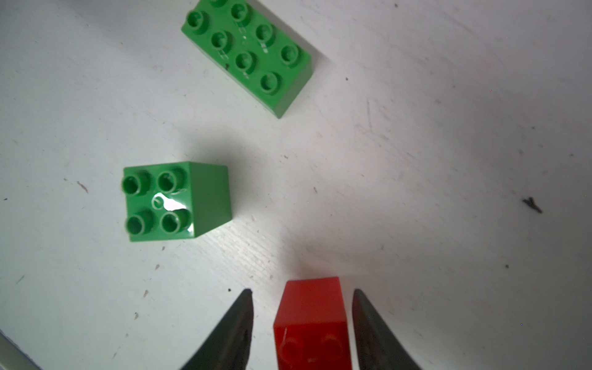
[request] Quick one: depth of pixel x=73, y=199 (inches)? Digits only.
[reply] 5.3
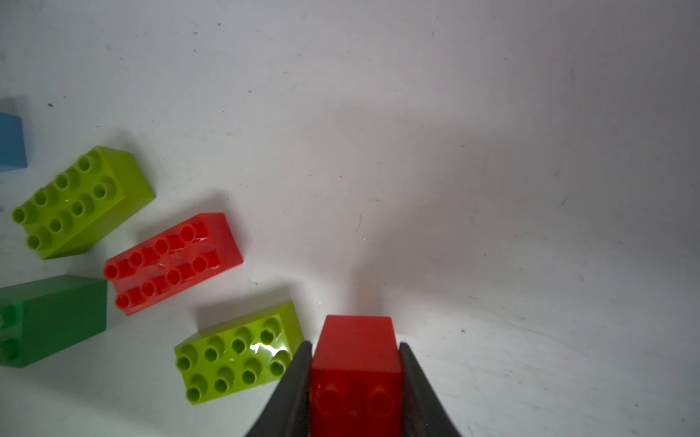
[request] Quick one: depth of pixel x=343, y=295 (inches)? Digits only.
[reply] 5.7
